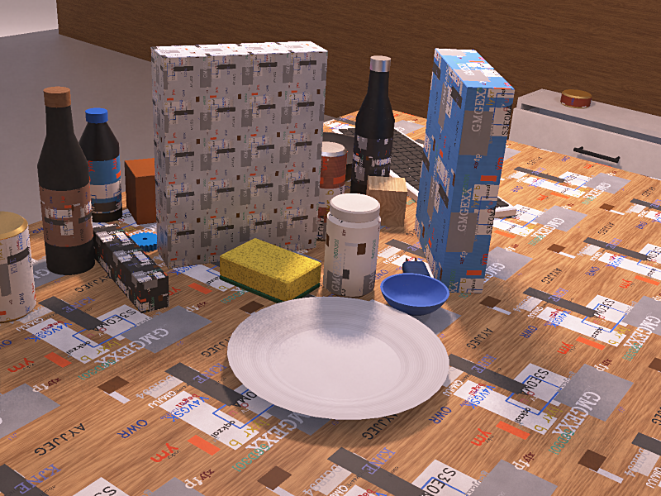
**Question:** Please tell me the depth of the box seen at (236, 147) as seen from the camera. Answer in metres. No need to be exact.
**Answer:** 1.06m from the camera.

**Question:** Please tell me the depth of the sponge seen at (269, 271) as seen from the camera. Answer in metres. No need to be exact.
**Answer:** 1.03m from the camera.

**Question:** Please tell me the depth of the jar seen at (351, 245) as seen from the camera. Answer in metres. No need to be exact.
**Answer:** 1.01m from the camera.

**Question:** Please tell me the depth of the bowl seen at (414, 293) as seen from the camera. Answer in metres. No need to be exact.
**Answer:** 1.06m from the camera.

